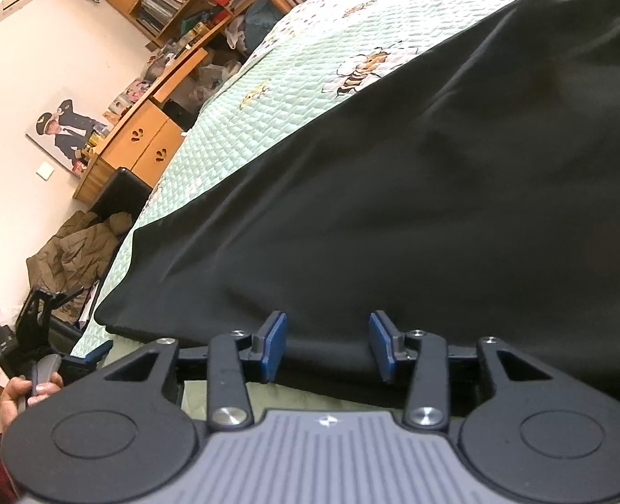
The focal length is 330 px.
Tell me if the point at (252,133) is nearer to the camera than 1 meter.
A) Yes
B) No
A)
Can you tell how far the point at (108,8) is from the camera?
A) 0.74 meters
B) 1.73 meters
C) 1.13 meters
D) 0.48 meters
B)
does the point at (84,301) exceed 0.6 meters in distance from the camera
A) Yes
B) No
A)
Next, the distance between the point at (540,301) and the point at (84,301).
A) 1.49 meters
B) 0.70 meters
A)
